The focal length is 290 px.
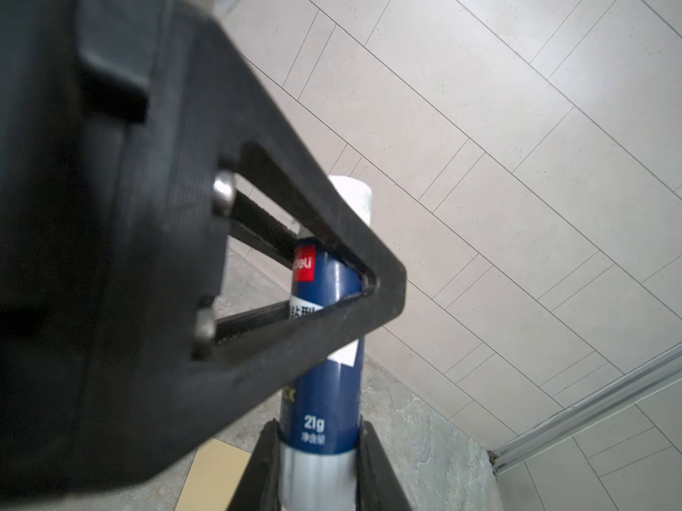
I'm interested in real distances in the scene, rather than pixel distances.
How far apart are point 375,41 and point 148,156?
0.600m

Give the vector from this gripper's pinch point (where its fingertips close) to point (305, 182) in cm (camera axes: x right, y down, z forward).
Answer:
(0.0, -7.1, -2.9)

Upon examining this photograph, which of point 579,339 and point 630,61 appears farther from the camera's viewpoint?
point 579,339

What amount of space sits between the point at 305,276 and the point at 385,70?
22.05 inches

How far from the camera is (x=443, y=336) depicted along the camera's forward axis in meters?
0.674

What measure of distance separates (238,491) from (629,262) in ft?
2.439

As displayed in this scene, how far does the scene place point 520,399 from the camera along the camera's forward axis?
2.247 ft

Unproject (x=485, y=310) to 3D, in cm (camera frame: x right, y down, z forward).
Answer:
(30.9, 11.6, 64.0)

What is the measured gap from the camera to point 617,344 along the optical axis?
60.9 cm

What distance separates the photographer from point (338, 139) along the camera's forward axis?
0.587 meters

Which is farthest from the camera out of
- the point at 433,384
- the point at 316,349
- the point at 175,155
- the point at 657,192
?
the point at 433,384

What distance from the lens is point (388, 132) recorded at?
1.870 feet

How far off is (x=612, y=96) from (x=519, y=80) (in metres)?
0.136

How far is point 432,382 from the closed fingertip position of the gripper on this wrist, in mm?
709

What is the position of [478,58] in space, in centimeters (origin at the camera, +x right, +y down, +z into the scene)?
(22.3, -30.2, 51.6)

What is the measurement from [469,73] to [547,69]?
0.114m

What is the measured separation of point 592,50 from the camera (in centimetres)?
49.0

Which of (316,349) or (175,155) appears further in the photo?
(316,349)

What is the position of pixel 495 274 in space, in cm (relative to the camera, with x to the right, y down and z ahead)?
(31.3, 4.0, 61.4)

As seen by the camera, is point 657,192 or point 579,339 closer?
point 657,192

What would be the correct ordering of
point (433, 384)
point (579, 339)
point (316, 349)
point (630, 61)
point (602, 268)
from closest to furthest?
point (316, 349)
point (630, 61)
point (602, 268)
point (579, 339)
point (433, 384)

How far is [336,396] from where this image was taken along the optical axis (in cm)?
7.6

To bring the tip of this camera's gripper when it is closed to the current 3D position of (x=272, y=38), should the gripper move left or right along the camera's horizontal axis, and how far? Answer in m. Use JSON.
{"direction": "left", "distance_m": 0.123}

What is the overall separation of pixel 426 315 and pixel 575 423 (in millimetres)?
379

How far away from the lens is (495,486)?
2.083ft

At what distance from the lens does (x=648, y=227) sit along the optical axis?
1.790ft

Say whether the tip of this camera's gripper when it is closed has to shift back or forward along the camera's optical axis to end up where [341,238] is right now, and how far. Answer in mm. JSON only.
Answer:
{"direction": "back", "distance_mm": 19}
